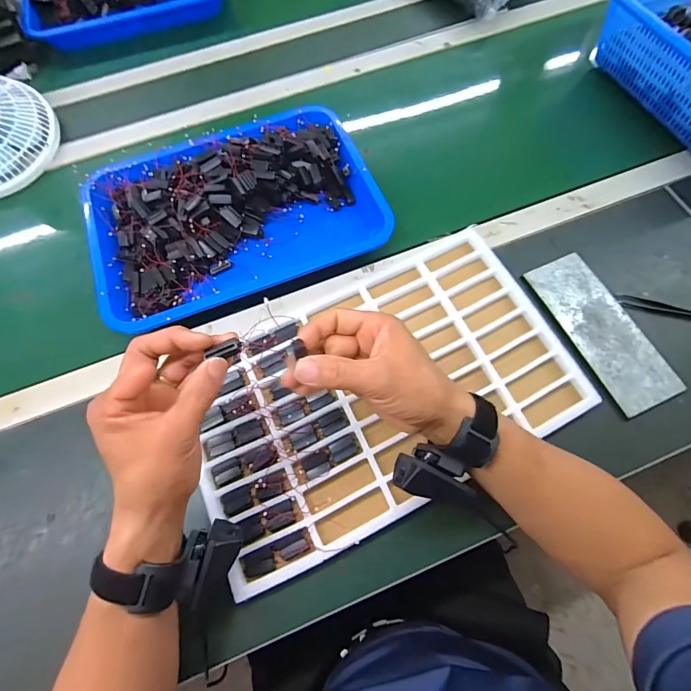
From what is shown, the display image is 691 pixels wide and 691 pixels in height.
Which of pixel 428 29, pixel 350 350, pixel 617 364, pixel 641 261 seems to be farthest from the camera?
pixel 428 29

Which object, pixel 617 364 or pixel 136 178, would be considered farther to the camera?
pixel 136 178

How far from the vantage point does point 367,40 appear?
26.06 inches

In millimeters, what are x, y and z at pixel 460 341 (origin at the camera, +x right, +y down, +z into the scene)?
(132, -4, 429)

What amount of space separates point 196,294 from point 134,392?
0.718 feet

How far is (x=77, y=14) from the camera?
2.183 feet

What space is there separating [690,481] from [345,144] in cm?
135.9

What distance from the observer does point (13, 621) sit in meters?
0.363

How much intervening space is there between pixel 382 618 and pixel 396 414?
37.7cm

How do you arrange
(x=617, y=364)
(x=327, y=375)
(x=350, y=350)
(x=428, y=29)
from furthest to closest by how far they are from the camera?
(x=428, y=29)
(x=617, y=364)
(x=350, y=350)
(x=327, y=375)

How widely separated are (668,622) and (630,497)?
9.9cm

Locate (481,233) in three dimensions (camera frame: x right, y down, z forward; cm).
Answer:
(17.8, -14.7, 48.9)

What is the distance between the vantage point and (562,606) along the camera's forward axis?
0.956 m

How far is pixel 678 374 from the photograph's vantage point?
41.9 cm

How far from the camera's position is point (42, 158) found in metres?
0.563

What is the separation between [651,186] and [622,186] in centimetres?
3.7

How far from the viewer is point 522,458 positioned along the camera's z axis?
30.6 centimetres

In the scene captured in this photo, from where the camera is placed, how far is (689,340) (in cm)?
42.2

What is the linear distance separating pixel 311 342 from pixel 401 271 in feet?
0.720

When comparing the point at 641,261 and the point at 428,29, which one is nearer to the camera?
the point at 641,261

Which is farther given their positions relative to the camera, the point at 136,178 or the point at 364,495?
the point at 136,178

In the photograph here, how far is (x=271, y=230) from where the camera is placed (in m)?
0.517

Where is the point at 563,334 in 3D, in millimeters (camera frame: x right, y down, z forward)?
(252, -12, 431)
